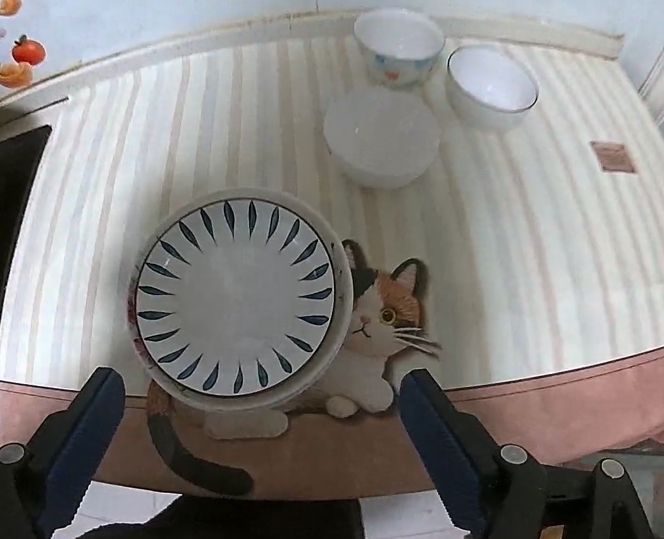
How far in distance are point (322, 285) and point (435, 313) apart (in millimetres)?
112

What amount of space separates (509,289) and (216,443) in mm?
314

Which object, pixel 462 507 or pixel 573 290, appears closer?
pixel 462 507

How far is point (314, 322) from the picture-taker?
1.054 feet

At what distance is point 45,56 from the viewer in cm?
40.7

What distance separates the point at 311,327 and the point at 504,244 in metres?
0.22

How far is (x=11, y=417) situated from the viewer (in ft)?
1.01

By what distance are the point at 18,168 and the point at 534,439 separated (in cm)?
76.1

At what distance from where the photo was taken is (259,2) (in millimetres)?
418

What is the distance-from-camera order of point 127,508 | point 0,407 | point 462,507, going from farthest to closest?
point 127,508 > point 0,407 > point 462,507

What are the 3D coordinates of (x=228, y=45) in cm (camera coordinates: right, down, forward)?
(-13.6, -32.6, 47.2)

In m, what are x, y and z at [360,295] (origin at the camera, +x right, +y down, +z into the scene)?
(0.027, 0.024, 0.360)

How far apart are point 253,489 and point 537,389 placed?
0.28m

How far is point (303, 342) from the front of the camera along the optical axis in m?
0.32

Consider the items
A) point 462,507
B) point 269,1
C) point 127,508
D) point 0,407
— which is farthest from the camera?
point 127,508

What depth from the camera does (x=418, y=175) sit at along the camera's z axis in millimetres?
370

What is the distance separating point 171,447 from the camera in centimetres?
30.7

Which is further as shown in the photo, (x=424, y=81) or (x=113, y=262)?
(x=424, y=81)

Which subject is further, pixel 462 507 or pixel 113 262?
pixel 113 262

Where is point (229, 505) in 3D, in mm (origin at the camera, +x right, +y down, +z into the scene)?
(-82, 215, 291)

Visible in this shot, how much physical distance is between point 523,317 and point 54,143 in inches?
25.89

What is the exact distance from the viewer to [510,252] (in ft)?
1.21

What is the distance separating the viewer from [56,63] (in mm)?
429
